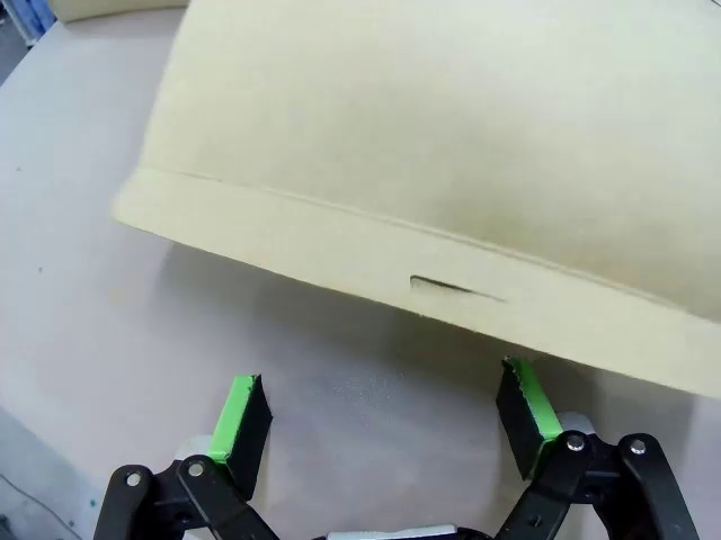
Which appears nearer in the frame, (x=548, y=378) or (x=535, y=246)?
(x=535, y=246)

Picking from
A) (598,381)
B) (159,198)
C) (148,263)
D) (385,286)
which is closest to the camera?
(385,286)

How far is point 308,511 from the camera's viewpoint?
135mm

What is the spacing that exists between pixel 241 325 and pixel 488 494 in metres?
0.12

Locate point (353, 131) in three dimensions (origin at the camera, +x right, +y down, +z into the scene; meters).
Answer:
(-0.002, -0.040, 0.108)

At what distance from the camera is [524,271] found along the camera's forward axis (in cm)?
9.3

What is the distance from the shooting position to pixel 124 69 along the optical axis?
226 mm

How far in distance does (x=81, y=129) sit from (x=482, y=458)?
0.29 meters

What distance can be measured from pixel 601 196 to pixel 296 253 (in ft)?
0.26

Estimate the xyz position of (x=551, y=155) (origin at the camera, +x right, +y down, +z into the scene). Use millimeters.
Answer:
(50, -32, 96)

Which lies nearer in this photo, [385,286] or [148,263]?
[385,286]

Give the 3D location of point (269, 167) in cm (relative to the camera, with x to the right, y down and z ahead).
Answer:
(-2.6, -3.2, 11.4)

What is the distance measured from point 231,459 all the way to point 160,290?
0.329 feet

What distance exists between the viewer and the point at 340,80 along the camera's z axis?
110 mm

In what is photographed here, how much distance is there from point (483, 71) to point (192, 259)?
0.460 ft

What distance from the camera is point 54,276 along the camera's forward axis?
17.4cm

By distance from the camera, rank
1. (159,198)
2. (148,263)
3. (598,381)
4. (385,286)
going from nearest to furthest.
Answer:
(385,286), (159,198), (598,381), (148,263)

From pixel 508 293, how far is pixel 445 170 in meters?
0.04

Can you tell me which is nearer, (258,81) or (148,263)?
(258,81)

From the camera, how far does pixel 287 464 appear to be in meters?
0.14

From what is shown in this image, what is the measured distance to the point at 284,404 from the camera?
0.15 m

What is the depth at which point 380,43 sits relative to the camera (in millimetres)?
108

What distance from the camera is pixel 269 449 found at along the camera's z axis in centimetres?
14.3
